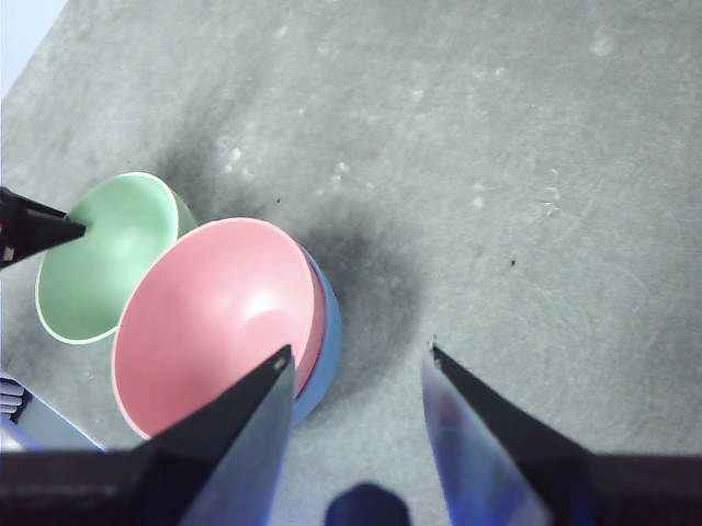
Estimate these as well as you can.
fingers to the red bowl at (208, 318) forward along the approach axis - 226 millimeters
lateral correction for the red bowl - 116 millimeters to the left
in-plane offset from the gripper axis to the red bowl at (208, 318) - 116 millimeters to the left, 107 millimeters down
